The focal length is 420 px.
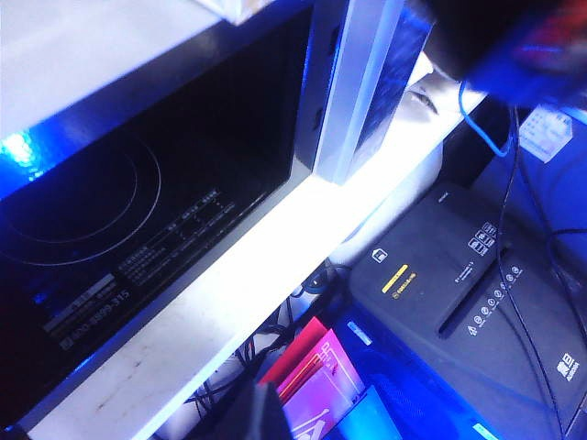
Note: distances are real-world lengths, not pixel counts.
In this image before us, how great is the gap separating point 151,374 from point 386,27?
1.100ft

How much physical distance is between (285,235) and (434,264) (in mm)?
381

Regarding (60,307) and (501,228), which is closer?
(60,307)

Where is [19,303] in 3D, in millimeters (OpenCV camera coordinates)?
(-221, 65, 328)

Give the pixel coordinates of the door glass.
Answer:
[138, 201]

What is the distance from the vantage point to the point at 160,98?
0.201 metres

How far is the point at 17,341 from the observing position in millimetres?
315

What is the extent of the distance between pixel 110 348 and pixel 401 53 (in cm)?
33.2

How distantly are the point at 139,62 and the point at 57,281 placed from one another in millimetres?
240

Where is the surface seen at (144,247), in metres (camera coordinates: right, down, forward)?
(-0.135, 0.023, 0.360)

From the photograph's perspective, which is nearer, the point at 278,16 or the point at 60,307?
the point at 278,16

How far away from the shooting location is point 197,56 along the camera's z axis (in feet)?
0.655

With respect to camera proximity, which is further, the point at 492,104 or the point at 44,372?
the point at 492,104

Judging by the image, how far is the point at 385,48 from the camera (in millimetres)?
310

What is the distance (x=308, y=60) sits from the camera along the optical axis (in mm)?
301

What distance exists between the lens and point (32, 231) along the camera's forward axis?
35.7 centimetres

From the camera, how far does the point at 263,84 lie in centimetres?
33.6

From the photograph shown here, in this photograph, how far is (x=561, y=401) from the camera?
63.5 centimetres
